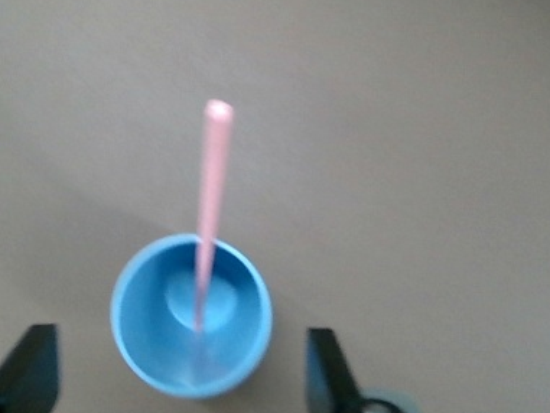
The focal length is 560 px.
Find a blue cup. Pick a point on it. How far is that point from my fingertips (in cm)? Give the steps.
Where the fingertips would meet: at (186, 351), depth ≈ 16.4 cm
Blue cup: at (137, 318), depth ≈ 31.6 cm
Forward = object depth - fingertip depth = 31.6 - 16.4 = 15.2 cm
Right of the fingertips ≈ -3.7 cm
Down from the fingertips ≈ 3.7 cm
Distance = √(forward² + right² + down²) = √(15.2² + (-3.7)² + 3.7²) = 16.1 cm
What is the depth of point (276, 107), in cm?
40.1
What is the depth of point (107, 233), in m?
0.388
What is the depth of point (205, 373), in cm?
29.7
